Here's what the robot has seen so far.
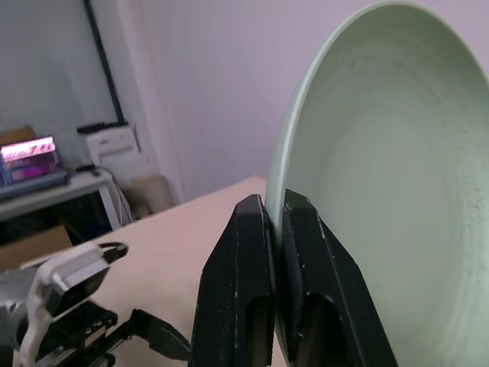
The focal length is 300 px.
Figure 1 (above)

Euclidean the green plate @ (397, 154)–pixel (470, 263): 0.082 m
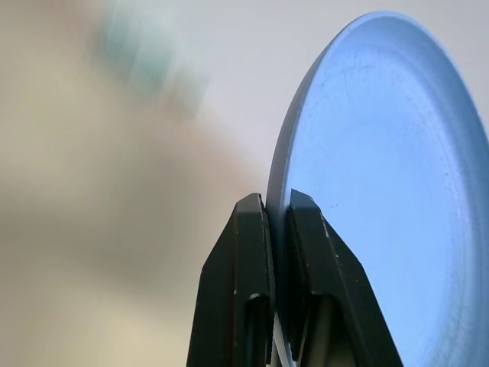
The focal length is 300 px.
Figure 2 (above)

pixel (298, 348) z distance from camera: 0.068 m
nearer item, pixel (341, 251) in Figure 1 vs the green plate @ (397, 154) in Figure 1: pixel (341, 251) in Figure 1
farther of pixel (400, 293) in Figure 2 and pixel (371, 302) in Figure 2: pixel (400, 293) in Figure 2
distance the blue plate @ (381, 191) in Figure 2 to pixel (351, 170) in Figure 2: 0.026 m
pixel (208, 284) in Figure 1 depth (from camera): 0.063 m
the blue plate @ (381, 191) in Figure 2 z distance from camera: 0.153 m
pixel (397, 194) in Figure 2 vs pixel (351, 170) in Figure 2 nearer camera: pixel (351, 170) in Figure 2
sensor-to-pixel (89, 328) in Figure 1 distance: 0.232 m
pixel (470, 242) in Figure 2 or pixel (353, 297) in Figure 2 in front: pixel (353, 297) in Figure 2
